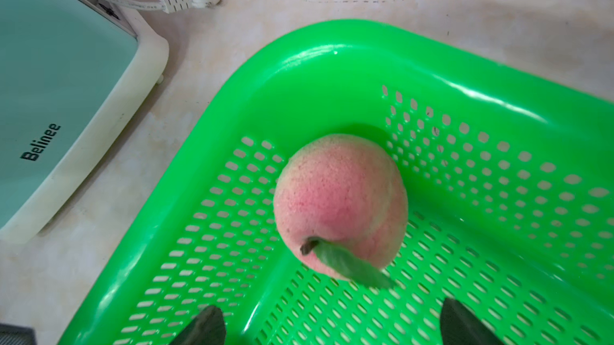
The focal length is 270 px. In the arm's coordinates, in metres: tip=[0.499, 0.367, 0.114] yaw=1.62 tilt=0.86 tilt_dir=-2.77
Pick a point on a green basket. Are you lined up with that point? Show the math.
Green basket: at (566, 229)
Spot straight below the gripper: (379, 297)
Offset right in the picture ≈ 0.088 m
Offset up in the picture ≈ 0.031 m
Picture right, in the arm's axes = (cos(yaw), sin(yaw)) = (cos(1.62), sin(1.62)) = (-0.049, 0.999)
Picture up, in the arm's axes = (-sin(yaw), cos(yaw)) = (-0.999, -0.049)
Move = offset right × picture right + offset up × picture up = 0.088 × (-0.049, 0.999) + 0.031 × (-0.999, -0.049) = (-0.035, 0.086) m
Target = tip + move = (0.499, 0.367) + (-0.035, 0.086) = (0.464, 0.453) m
Length of the move = √((-0.035)² + 0.086²) = 0.093 m
Lined up (within 0.02 m)? 0.093 ≥ 0.02, so no
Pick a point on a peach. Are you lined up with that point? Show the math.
Peach: at (341, 196)
Spot straight below the gripper: (379, 297)
Offset right in the picture ≈ -0.001 m
Offset up in the picture ≈ 0.044 m
Picture right, in the arm's axes = (cos(yaw), sin(yaw)) = (cos(1.62), sin(1.62)) = (-0.049, 0.999)
Picture up, in the arm's axes = (-sin(yaw), cos(yaw)) = (-0.999, -0.049)
Move = offset right × picture right + offset up × picture up = -0.001 × (-0.049, 0.999) + 0.044 × (-0.999, -0.049) = (-0.044, -0.003) m
Target = tip + move = (0.499, 0.367) + (-0.044, -0.003) = (0.455, 0.364) m
Length of the move = √((-0.044)² + (-0.003)²) = 0.044 m
Lined up (within 0.02 m)? 0.044 ≥ 0.02, so no
